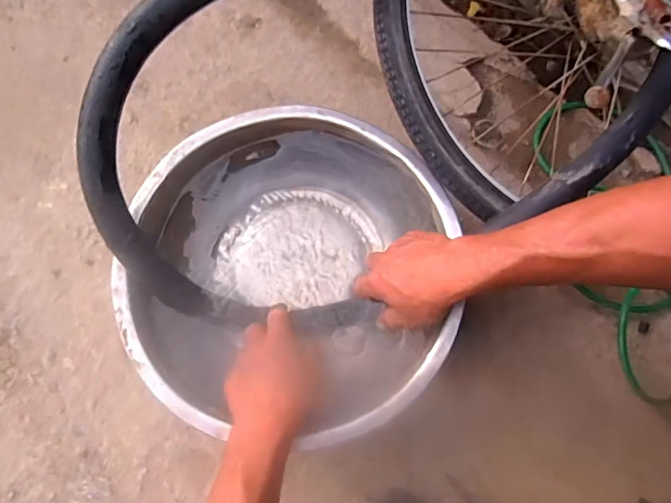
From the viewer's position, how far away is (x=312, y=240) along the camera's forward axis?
61.0 centimetres

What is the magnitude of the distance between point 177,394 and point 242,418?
10.7cm

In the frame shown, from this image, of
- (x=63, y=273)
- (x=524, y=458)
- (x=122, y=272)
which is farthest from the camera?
(x=63, y=273)

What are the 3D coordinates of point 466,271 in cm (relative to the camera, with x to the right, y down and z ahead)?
(11.6, 1.7, 42.3)

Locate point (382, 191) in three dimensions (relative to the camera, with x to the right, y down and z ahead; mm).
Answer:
(58, -73, 588)

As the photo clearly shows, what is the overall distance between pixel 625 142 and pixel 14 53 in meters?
0.83

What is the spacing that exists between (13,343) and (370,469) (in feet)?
1.57

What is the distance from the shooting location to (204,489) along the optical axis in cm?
57.5

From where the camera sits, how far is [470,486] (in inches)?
22.35

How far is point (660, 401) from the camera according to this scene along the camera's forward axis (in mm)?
564

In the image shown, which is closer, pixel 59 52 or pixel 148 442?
pixel 148 442

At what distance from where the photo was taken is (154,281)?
524 mm

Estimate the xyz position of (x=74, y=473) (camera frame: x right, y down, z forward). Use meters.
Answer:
(-0.314, 0.267, 0.583)

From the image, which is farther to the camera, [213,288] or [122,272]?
[213,288]

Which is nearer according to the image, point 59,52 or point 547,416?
point 547,416

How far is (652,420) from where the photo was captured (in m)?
0.56

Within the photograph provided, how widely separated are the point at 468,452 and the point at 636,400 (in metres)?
0.21

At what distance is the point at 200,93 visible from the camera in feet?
2.27

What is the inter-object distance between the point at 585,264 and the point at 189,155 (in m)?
0.43

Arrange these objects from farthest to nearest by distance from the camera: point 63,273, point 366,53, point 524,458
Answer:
point 366,53 > point 63,273 > point 524,458

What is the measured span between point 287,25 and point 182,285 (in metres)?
0.43

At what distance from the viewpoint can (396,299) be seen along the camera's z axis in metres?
0.48

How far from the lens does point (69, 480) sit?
58.2cm
